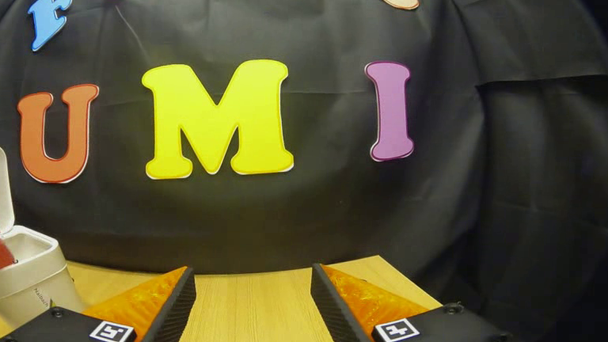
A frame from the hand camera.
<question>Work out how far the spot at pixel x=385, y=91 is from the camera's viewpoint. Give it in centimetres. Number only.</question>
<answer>66.7</answer>
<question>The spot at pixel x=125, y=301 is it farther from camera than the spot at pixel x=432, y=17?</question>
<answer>no</answer>
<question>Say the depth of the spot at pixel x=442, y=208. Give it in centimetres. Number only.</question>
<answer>79.6</answer>
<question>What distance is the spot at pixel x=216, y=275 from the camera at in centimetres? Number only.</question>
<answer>67.0</answer>
